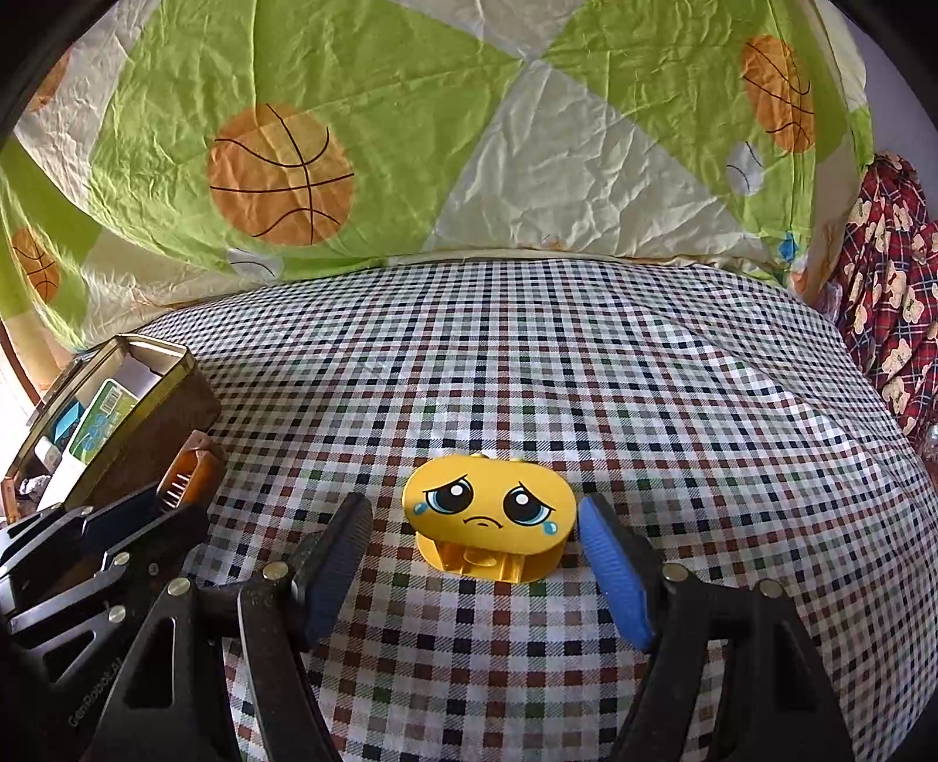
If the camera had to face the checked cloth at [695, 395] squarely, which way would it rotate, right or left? right
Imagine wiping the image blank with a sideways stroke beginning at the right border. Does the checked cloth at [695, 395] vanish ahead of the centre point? yes
